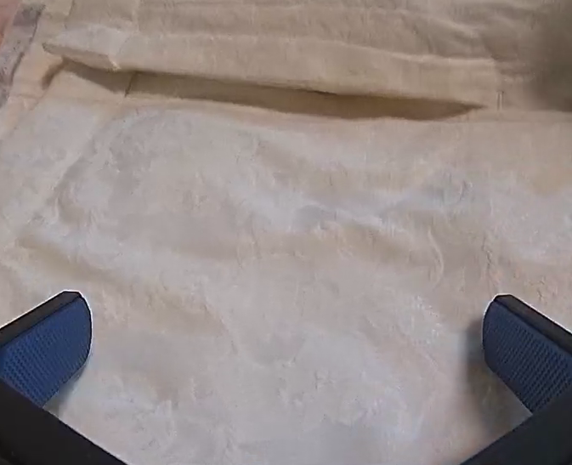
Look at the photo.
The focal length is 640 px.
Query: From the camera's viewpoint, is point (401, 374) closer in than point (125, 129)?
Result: yes
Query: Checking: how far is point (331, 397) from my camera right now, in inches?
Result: 5.7 in
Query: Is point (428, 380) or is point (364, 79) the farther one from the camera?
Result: point (364, 79)
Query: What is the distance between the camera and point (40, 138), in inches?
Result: 8.8 in
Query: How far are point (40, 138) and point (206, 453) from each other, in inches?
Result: 5.5 in
